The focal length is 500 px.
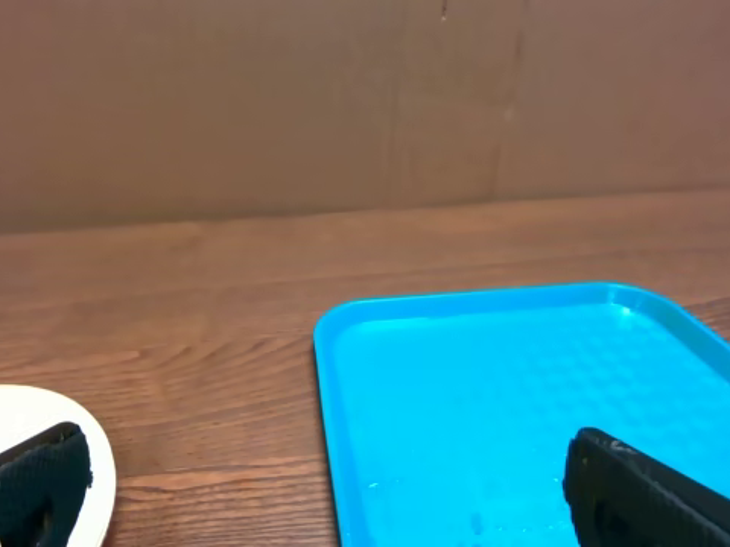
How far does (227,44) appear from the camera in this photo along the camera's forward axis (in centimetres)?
50.5

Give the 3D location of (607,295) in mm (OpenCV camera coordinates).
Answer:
(210, 19, 446)

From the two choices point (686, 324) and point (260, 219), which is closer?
point (686, 324)

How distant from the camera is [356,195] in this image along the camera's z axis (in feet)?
2.049

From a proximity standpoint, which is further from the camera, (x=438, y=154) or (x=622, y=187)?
(x=622, y=187)

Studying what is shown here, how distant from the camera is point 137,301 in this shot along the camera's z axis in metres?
0.436

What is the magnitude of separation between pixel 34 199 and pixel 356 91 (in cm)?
39.6

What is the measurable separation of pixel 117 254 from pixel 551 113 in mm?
535

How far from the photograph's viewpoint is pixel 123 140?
1.755ft

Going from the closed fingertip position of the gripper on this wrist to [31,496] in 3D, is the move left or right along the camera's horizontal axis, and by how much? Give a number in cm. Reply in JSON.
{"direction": "left", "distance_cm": 4.4}

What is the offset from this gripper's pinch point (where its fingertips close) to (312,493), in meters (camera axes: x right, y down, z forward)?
(-0.021, 0.089, 0.179)

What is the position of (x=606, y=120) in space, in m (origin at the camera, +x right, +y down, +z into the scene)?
(0.303, -0.193, 0.645)

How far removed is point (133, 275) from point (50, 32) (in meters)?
0.256

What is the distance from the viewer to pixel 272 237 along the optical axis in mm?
557

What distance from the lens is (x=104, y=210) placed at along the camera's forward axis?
57.1cm

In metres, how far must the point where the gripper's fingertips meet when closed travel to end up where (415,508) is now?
0.198

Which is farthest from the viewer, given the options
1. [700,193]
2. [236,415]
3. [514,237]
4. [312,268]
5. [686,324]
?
[700,193]

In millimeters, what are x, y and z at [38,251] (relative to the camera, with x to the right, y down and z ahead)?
(-358, -24, 513)

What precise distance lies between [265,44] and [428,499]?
1.504 feet

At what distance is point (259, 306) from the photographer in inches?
17.11

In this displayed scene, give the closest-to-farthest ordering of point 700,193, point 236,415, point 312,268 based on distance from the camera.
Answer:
point 236,415 < point 312,268 < point 700,193

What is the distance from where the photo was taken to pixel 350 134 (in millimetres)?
583

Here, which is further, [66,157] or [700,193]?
[700,193]

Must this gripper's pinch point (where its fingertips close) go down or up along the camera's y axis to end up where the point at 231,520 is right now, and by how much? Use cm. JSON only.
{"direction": "down", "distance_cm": 9.7}

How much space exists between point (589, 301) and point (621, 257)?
4.87 inches

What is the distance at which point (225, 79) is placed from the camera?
1.715 ft

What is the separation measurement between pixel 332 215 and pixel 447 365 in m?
0.302
